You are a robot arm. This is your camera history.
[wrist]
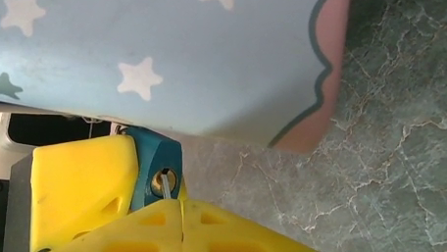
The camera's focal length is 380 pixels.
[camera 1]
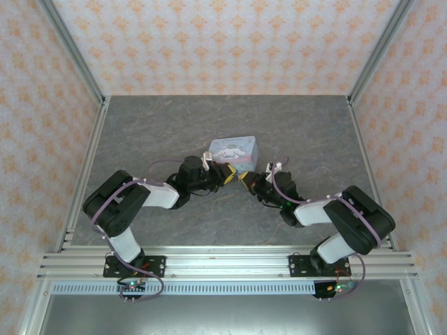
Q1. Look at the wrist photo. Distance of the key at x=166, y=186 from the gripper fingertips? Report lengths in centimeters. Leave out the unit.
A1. 1.7

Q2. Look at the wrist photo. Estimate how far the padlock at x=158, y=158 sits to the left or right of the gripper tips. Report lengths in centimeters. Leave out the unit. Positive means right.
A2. -0.8

